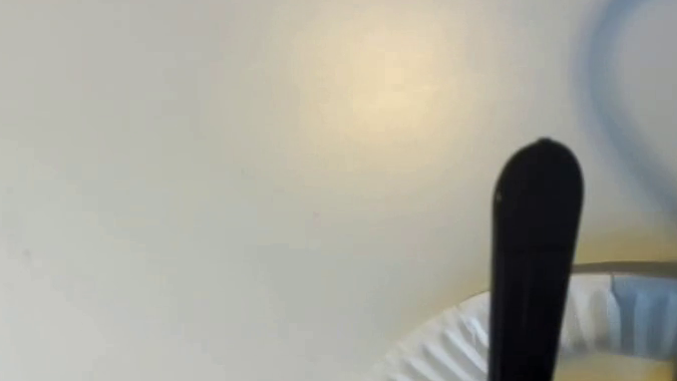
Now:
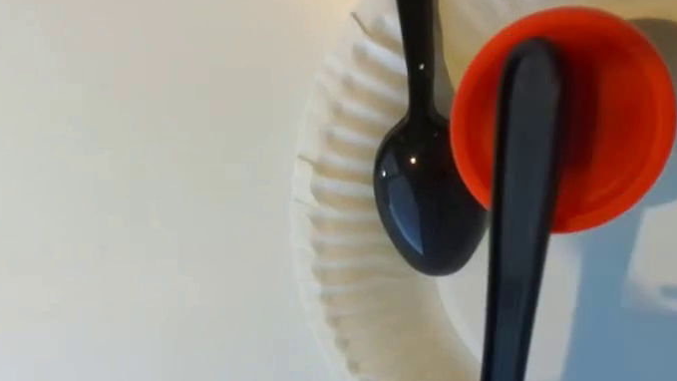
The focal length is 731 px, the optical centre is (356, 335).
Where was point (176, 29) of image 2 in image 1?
out of view
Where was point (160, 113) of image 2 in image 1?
out of view
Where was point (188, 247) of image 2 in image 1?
out of view
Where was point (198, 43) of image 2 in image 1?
out of view
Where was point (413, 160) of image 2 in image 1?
out of view
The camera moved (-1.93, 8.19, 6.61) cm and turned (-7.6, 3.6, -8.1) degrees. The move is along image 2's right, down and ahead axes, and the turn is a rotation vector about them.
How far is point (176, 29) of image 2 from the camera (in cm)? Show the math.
Match in image 1: out of view, so can't triangulate
Depth ≈ 24.7 cm
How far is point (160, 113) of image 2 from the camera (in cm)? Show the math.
Match in image 1: out of view, so can't triangulate
Depth ≈ 26.3 cm
